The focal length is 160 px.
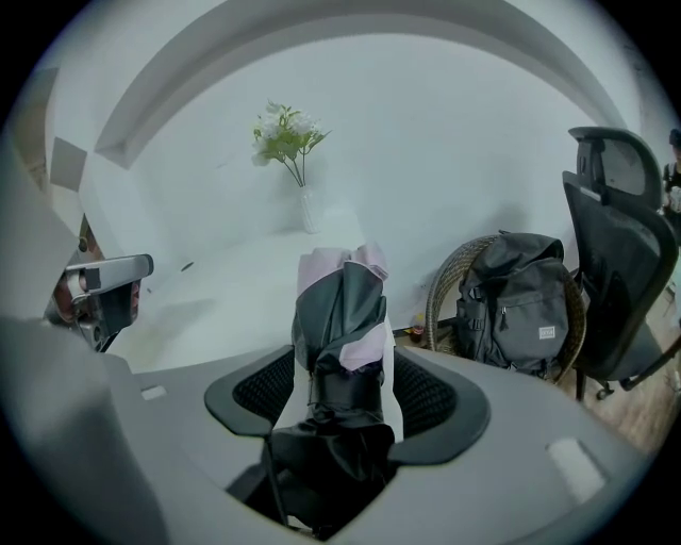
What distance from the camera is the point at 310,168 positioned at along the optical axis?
0.424 m

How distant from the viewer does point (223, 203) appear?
47.1 cm

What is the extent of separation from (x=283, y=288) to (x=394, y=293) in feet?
1.828

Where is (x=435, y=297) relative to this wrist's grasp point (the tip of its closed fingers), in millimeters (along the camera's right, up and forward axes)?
(255, -18, 281)

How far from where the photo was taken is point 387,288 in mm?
682

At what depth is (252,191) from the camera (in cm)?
45.6

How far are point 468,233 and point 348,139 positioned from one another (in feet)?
1.804

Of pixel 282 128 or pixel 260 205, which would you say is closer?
pixel 282 128

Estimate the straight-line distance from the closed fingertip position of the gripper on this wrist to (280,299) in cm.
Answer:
15.4

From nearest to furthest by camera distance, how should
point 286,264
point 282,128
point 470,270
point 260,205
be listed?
point 282,128 → point 286,264 → point 470,270 → point 260,205

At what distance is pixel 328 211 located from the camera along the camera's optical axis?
495 millimetres

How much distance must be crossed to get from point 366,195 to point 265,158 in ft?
1.010

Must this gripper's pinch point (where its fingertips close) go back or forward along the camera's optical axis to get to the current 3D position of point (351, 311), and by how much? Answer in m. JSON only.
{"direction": "back", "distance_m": 0.018}

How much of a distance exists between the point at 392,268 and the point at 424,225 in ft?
0.672

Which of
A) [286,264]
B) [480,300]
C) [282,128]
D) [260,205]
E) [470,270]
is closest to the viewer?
[282,128]

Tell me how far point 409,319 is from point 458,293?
0.426 metres

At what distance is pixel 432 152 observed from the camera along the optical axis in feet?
1.257

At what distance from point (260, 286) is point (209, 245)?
0.521m

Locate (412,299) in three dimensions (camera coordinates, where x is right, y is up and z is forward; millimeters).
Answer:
(333, -138, 721)

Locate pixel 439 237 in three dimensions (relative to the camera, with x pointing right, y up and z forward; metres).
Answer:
(0.367, 0.123, 0.543)

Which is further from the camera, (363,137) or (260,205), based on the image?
(260,205)

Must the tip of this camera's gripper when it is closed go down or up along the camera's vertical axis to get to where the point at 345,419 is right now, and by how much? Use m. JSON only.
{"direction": "down", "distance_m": 0.028}

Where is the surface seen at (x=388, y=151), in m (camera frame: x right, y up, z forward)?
(0.135, 0.344, 0.393)

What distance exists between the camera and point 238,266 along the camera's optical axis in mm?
367

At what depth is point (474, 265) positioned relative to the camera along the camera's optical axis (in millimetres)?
405

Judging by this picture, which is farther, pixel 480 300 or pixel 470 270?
pixel 470 270

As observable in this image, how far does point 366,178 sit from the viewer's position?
0.440m
